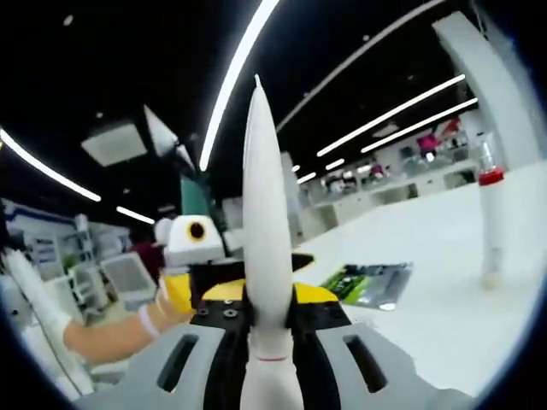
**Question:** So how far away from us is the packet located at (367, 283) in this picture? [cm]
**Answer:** 24.6

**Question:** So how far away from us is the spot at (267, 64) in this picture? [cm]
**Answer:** 202.6

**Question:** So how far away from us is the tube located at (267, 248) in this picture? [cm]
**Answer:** 8.0

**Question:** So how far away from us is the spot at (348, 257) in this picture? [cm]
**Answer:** 40.0

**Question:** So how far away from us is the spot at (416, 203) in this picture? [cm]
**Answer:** 61.8

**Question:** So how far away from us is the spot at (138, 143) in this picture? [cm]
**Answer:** 229.9

